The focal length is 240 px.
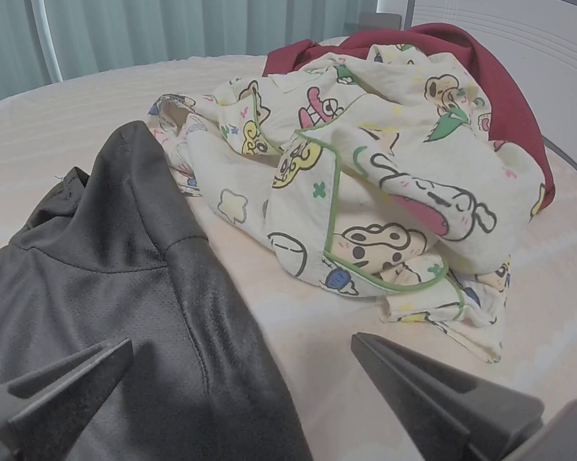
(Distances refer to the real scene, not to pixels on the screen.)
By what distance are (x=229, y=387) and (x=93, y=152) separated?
27.8 cm

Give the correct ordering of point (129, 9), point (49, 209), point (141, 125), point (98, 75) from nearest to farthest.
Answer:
1. point (49, 209)
2. point (141, 125)
3. point (98, 75)
4. point (129, 9)

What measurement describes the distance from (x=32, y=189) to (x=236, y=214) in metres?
0.22

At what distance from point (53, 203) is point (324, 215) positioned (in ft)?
0.60

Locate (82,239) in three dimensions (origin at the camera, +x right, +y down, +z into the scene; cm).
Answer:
(-11.9, 0.7, 10.7)

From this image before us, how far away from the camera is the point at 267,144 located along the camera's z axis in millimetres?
170

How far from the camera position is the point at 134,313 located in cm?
9.7

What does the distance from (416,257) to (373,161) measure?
0.05 meters

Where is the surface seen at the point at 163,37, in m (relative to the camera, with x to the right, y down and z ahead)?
(-0.579, -0.976, 0.876)

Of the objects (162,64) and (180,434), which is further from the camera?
(162,64)

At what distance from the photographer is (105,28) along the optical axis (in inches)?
28.56

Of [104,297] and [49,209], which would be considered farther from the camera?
[49,209]

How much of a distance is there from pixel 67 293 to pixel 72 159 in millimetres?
199

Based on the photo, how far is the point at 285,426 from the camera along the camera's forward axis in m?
0.08

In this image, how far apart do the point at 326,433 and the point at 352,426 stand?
0.46 inches

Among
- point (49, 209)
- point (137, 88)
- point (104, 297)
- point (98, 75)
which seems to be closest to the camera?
point (104, 297)

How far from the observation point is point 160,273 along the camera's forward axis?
0.11 m

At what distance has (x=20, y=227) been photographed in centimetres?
11.9

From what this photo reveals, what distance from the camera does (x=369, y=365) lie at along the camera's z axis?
86mm

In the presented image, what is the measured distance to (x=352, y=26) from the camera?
110.6cm

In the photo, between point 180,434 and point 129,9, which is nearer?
point 180,434

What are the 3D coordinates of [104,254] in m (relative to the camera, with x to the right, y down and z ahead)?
(-0.103, 0.015, 0.110)

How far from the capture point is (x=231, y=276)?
0.13m
